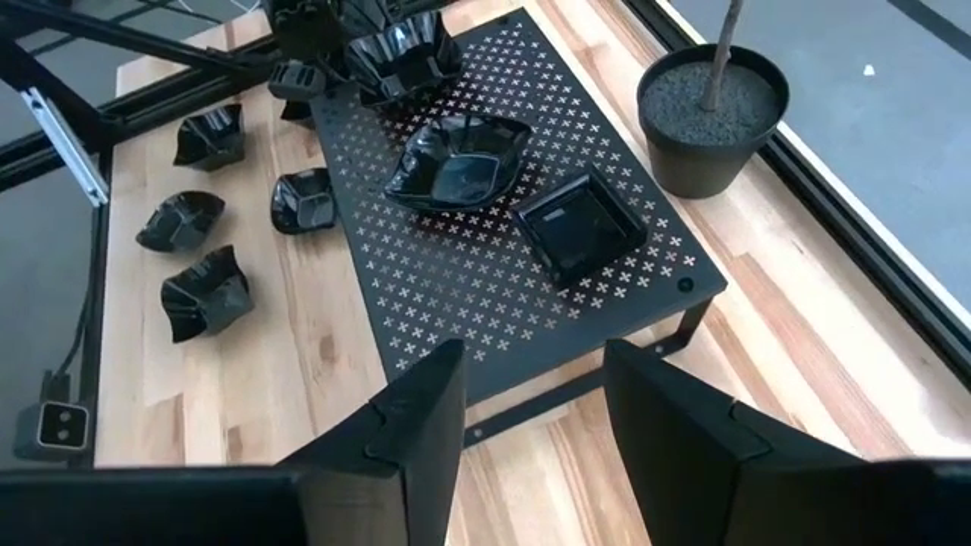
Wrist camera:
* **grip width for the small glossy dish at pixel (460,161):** 0.087 m
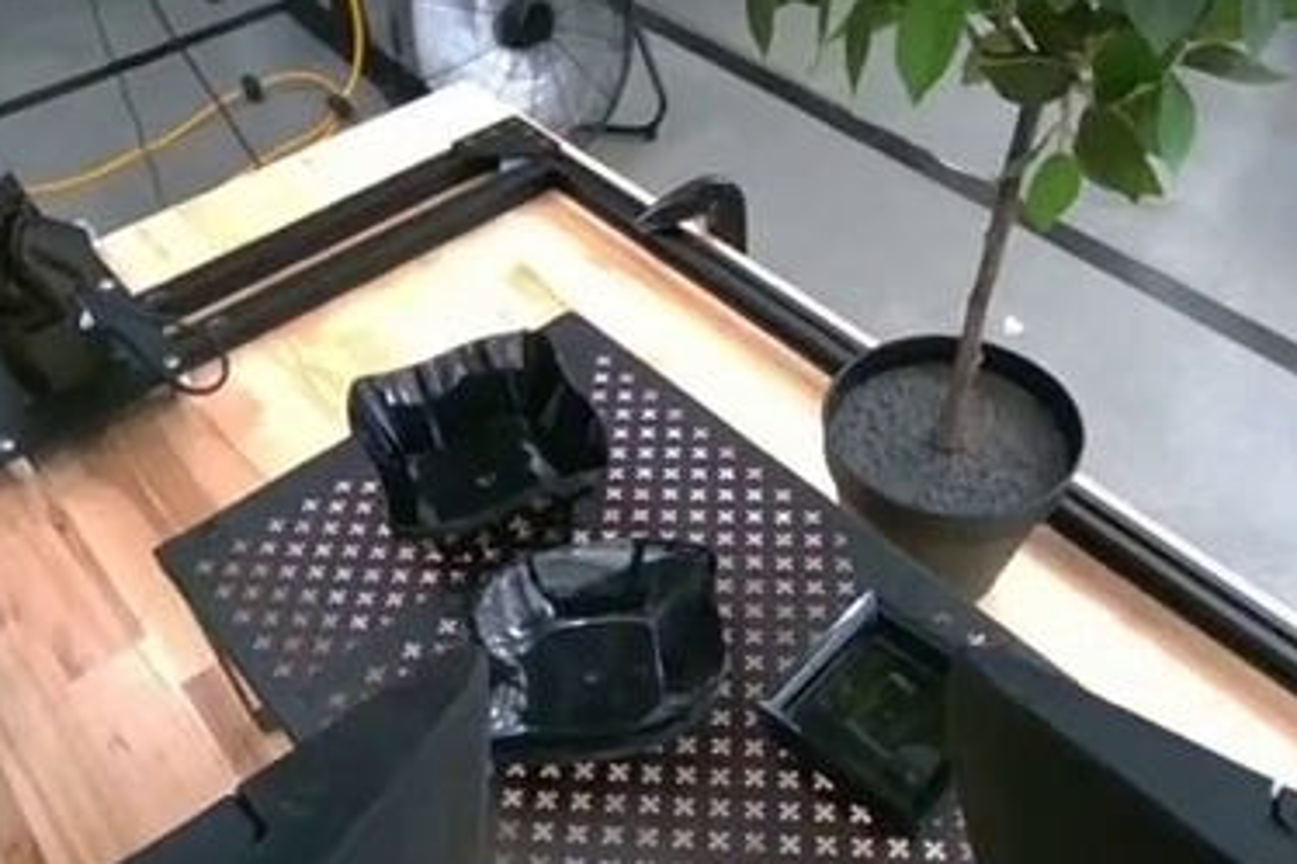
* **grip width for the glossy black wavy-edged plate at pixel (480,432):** 0.088 m
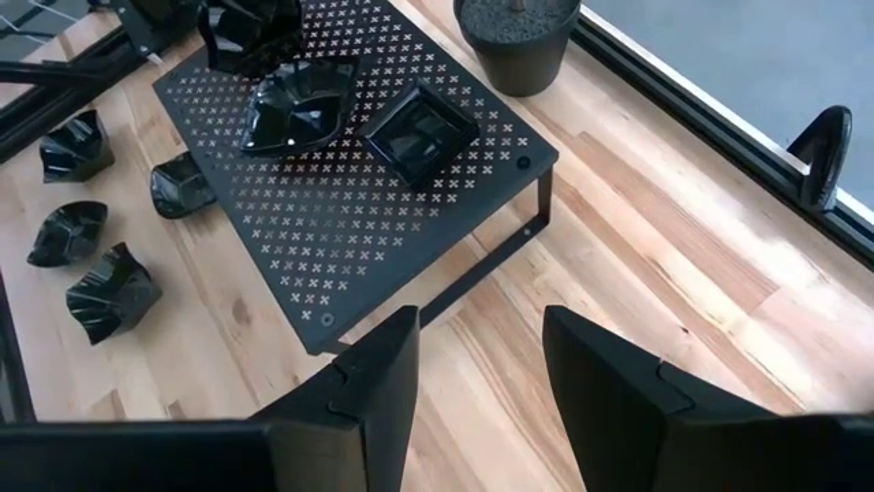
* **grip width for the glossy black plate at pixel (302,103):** 0.078 m
